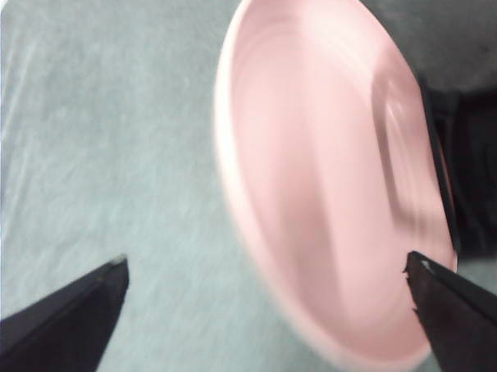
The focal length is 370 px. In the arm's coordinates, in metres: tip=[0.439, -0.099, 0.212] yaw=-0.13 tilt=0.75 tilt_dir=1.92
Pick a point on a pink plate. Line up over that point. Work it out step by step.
Pink plate: at (325, 152)
Where the gripper would land: (330, 273)
Error right in the image ≈ -0.003 m
Error up in the image ≈ 0.070 m
Image right, in the arm's axes = (cos(yaw), sin(yaw)) = (cos(-0.13), sin(-0.13)) = (0.992, -0.130)
Image up, in the arm's axes = (-sin(yaw), cos(yaw)) = (0.130, 0.992)
Move = error right · image right + error up · image up = -0.003 · (0.992, -0.130) + 0.070 · (0.130, 0.992) = (0.006, 0.070) m
New position = tip + move = (0.439, -0.099) + (0.006, 0.070) = (0.445, -0.029) m
Distance to move = √(0.006² + 0.070²) = 0.070 m
Lined up already (within 0.02 m)? 0.070 ≥ 0.02, so no
